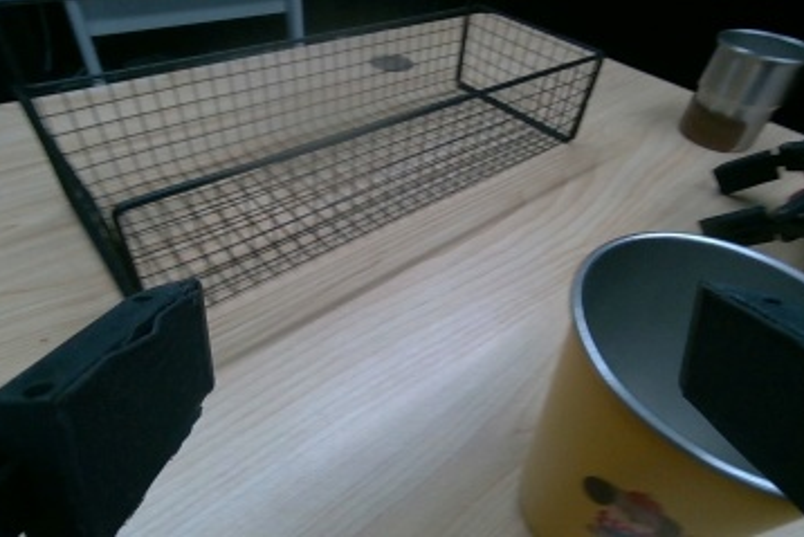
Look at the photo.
The span of the cup seen at (760, 59) along its longest direction is 10.4 centimeters.
The distance between the lens and the cup seen at (760, 59) is 38.5 centimeters.
